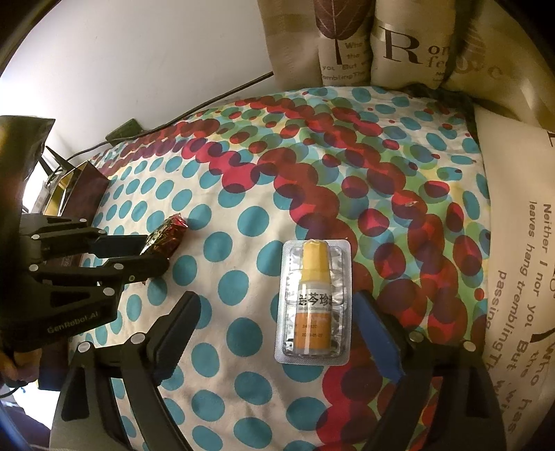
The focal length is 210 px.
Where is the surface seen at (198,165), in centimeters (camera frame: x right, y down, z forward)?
(-7.9, -7.1, 19.8)

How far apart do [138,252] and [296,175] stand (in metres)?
0.144

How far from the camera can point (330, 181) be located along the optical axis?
0.494 ft

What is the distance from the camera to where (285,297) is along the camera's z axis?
12.2 cm

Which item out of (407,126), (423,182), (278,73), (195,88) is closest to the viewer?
(423,182)

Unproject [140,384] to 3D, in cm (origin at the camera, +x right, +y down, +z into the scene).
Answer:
(-4.2, 4.6, 4.3)

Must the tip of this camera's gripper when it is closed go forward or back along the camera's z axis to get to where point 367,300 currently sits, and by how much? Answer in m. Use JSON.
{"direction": "back", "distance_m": 0.037}

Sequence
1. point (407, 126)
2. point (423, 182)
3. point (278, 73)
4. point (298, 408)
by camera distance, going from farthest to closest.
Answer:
1. point (278, 73)
2. point (407, 126)
3. point (423, 182)
4. point (298, 408)

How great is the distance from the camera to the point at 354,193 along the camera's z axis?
142mm

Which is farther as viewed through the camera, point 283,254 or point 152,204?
point 152,204

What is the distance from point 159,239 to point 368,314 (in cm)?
14.9

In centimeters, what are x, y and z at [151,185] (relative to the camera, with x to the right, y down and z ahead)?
(-14.2, -5.7, 20.7)

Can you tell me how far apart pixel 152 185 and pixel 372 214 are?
8.72 inches

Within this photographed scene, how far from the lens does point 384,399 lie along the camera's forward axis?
0.277ft

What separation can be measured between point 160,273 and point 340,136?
0.635ft

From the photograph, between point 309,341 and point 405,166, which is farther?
point 405,166

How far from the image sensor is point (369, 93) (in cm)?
19.4

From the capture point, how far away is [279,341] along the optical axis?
113 millimetres

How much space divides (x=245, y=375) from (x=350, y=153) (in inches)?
7.19

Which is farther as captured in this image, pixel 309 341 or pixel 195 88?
pixel 195 88

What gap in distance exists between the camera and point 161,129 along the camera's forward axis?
26.5 cm

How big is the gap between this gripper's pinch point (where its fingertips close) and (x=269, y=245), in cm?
3.3

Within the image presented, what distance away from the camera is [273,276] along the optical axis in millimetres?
132

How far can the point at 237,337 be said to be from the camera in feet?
0.394

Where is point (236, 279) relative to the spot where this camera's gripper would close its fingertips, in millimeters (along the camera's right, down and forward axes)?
(-28, -7, 8)

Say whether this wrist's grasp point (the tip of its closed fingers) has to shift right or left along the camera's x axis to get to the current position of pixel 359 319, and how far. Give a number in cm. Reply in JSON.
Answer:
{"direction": "right", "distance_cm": 4.1}

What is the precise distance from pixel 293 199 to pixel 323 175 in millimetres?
31
